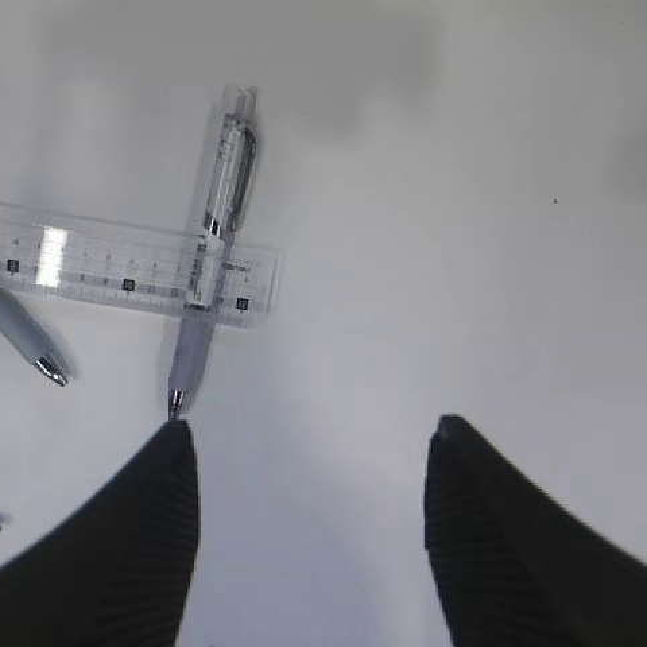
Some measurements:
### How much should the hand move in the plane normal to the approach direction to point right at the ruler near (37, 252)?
It's 4.5 in left and 1.2 in down.

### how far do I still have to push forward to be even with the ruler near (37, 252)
About 7.0 in along the axis.

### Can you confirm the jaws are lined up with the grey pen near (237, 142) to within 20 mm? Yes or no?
no

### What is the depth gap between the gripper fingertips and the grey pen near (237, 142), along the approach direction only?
7.4 in or so.

